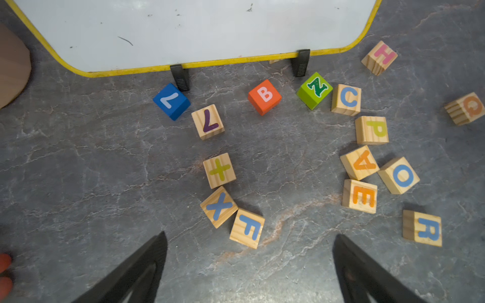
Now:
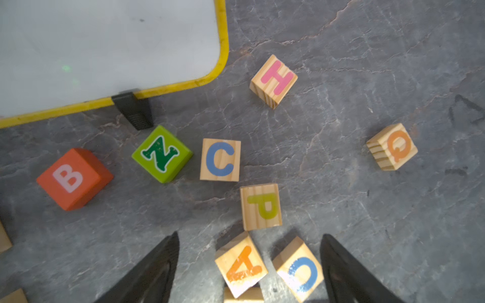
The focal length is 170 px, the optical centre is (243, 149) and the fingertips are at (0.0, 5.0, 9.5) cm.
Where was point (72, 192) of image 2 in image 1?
[267, 101]
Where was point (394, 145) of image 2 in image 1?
[469, 105]
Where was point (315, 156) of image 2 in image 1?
[405, 109]
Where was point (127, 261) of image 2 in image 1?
[285, 152]
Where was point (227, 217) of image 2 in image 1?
[346, 137]
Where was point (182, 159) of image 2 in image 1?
[329, 92]
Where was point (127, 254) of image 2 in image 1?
[285, 147]
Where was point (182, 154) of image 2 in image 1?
[329, 89]
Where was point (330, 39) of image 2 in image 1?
[416, 37]
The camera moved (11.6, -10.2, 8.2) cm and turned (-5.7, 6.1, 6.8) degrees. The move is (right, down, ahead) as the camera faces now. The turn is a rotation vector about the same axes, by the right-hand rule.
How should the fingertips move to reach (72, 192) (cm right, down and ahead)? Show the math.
Match in image 1: (267, 101)
Lens distortion: small
Without the rotation = (267, 101) rotated by (5.7, -6.1, -6.8) degrees = (242, 81)
Disparity in x = 242 - 72 = 170 px
Pixels from centre = 242 - 243 = -1 px
Depth = (focal length * move right - pixels from centre * move ahead) / disparity = (170 * 11.6 - (-1) * 8.2) / 170 = (1972 - (-8.2)) / 170 = 1980.2 / 170 = 11.6 cm
Right of the camera ≈ -11.7 cm
Down from the camera ≈ 2.7 cm
Offset = (right, down, depth) - fingertips = (-11.7, 2.7, 11.6) - (0.0, 5.0, 9.5) = (-11.7, -2.3, 2.1) cm
Between the fingers? no
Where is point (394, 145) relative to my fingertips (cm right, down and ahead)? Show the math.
Match in image 1: (469, 105)
Lens distortion: small
Without the rotation = (469, 105) rotated by (5.7, -6.1, -6.8) degrees = (425, 69)
Disparity in y = 69 - 145 = -76 px
Pixels from centre = 69 - 149 = -80 px
Depth = (focal length * move down - pixels from centre * move ahead) / disparity = (170 * (-10.2) - (-80) * 8.2) / (-76) = (-1734 - (-656)) / (-76) = -1078 / (-76) = 14.2 cm
Right of the camera = (x - centre x) * depth / focal length = (394 - 243) * 14.2 / 170 = 12.6 cm
Down from the camera = (y - centre y) * depth / focal length = (145 - 149) * 14.2 / 170 = -0.3 cm
Offset = (right, down, depth) - fingertips = (12.6, -0.3, 14.2) - (0.0, 5.0, 9.5) = (12.6, -5.3, 4.7) cm
Between the fingers? no
